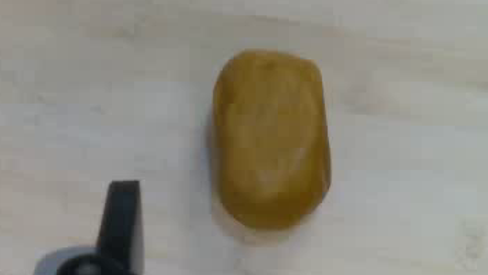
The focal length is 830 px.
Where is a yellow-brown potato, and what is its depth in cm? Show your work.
Pixel: (270, 118)
Endpoints: (265, 52), (277, 227)
Apparent span = √((277 - 265)² + (227 - 52)²) = 175 px
Physical span ≈ 8.7 cm
Distance = focal length × physical span / apparent span = 830 × 8.7 / 175 = 41.3 cm
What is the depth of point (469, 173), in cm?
43.0
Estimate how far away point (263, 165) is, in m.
0.391
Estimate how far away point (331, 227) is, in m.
0.429
